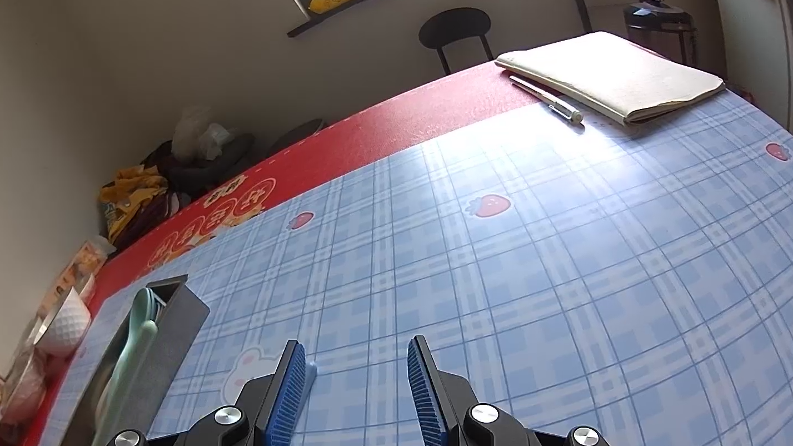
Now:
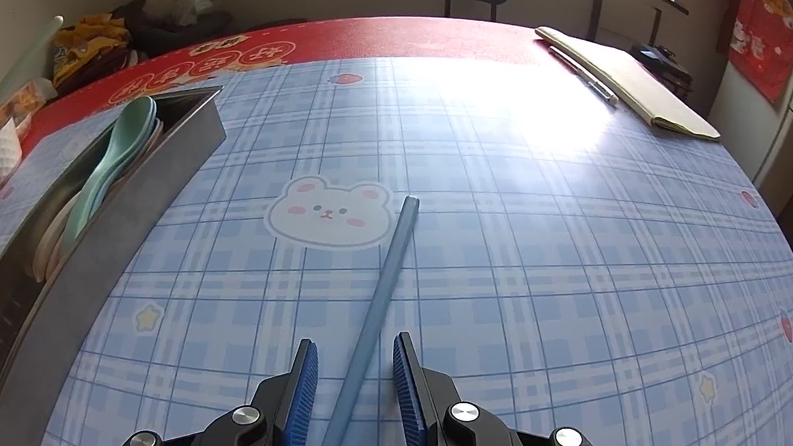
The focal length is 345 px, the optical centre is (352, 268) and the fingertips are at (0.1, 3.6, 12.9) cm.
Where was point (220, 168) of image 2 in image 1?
[203, 343]
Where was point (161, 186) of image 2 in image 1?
[160, 368]
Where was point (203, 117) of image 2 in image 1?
[179, 304]
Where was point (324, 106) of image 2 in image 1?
[276, 262]
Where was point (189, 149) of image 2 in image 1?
[175, 334]
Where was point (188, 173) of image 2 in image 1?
[181, 352]
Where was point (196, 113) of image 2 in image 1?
[172, 303]
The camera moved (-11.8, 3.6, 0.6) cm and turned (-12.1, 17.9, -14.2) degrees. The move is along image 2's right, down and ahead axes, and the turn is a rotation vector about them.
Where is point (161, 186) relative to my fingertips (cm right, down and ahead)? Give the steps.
Same point in image 1: (160, 368)
Lens distortion: too large to triangulate
Estimated depth ≈ 18.1 cm
Right of the camera ≈ -11.5 cm
Down from the camera ≈ -5.0 cm
From the fingertips = (right, down, depth) - fingertips = (-11.5, -5.0, 18.1) - (0.1, 3.6, 12.9) = (-11.6, -8.6, 5.2) cm
Between the fingers? no
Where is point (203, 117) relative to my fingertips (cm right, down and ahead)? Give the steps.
Same point in image 1: (179, 304)
Lens distortion: large, but it mostly cancels out here
Without the rotation = (179, 304) rotated by (12.1, -17.9, 14.2) degrees = (14, 159)
Shift in x = 14 - 203 = -189 px
Pixels from centre = 14 - 352 = -338 px
Depth = (focal length × move right - pixels from centre × move ahead) / shift = (345 × (-11.8) - (-338) × 0.6) / (-189) = (-4071 - (-202.8)) / (-189) = -3868.2 / (-189) = 20.5 cm
Right of the camera ≈ -10.3 cm
Down from the camera ≈ -10.4 cm
From the fingertips = (right, down, depth) - fingertips = (-10.3, -10.4, 20.5) - (0.1, 3.6, 12.9) = (-10.4, -14.0, 7.6) cm
Between the fingers? no
